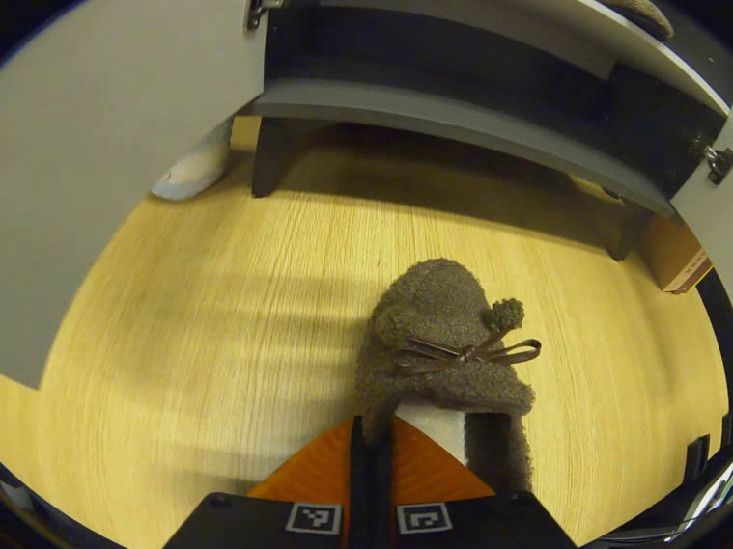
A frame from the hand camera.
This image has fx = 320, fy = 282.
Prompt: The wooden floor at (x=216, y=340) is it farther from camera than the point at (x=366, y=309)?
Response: no

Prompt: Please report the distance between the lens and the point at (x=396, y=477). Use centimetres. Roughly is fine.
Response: about 8 cm

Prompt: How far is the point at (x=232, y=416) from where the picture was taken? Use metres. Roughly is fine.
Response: about 0.17 m

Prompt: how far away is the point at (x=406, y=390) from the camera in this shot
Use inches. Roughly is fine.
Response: about 5 in

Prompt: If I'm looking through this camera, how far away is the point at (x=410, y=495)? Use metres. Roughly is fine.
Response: about 0.07 m

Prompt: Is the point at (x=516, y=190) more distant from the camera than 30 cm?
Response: yes

